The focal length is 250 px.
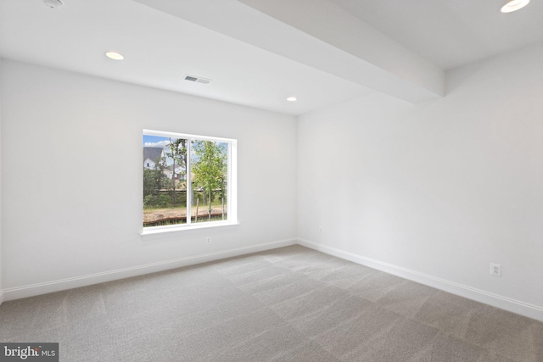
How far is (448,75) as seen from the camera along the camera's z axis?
10.0 feet

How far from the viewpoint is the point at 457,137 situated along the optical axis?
297 centimetres

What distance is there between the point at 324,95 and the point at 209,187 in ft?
8.06

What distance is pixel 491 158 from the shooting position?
2.73 metres

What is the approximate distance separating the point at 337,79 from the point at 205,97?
2051mm

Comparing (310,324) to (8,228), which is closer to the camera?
(310,324)

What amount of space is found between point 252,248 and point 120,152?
2.63 metres

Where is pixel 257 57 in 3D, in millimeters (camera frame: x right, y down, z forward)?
(-149, -1314, 2674)

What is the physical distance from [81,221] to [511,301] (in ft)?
16.2

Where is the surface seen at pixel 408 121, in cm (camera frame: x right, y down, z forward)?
(187, -81, 345)

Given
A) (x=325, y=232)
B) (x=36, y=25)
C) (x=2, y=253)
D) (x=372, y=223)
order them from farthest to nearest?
(x=325, y=232) > (x=372, y=223) > (x=2, y=253) > (x=36, y=25)

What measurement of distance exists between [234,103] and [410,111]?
271 centimetres

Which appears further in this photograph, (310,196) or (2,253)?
(310,196)

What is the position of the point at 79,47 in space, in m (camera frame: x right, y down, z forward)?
(-1.91, -1.32, 2.51)

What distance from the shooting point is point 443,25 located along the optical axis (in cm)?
219

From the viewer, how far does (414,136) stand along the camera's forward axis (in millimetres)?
3385

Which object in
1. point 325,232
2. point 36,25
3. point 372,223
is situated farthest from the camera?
point 325,232

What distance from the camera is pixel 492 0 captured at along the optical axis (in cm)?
186

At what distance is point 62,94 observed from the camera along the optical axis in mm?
3031

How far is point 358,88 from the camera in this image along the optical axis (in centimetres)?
364

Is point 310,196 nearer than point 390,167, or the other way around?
point 390,167

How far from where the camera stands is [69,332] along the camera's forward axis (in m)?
2.21

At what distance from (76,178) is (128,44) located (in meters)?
1.79
